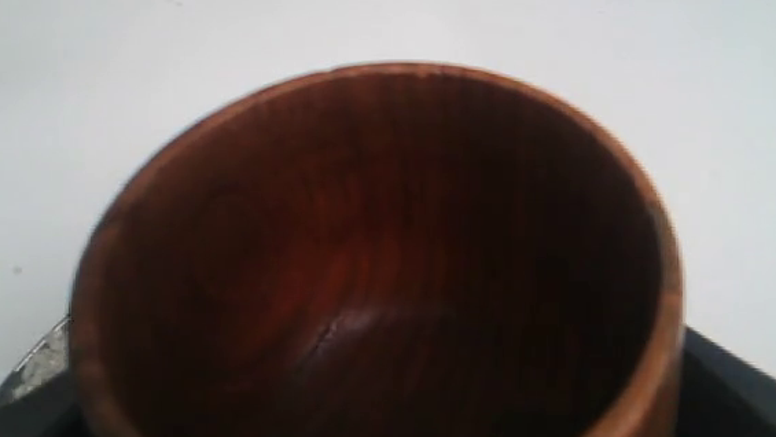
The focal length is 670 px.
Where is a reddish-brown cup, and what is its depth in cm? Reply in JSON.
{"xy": [379, 305], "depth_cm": 13.4}
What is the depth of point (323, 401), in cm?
12.6
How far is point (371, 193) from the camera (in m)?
0.123
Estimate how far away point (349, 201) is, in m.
0.123
